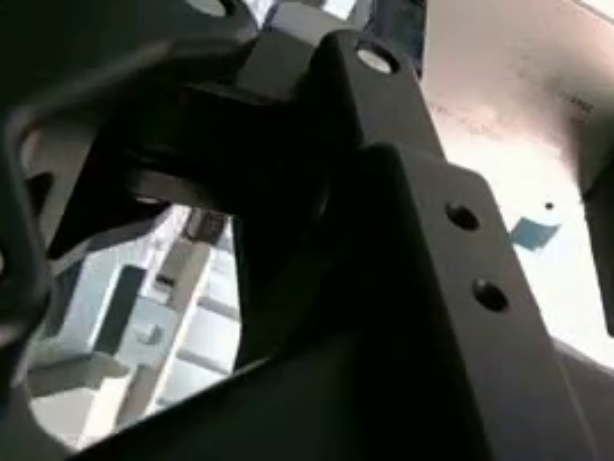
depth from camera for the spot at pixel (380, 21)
13.3 centimetres or so.
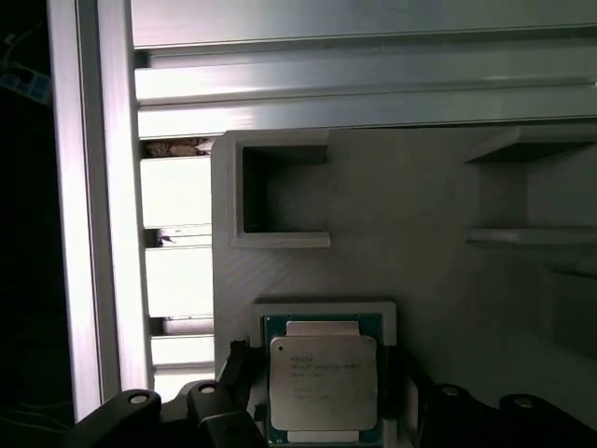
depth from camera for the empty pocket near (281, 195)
15.9 centimetres or so.
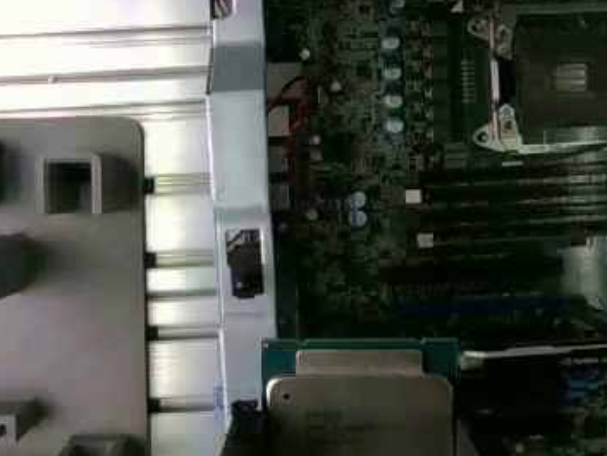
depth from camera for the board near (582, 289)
35.0 centimetres or so.
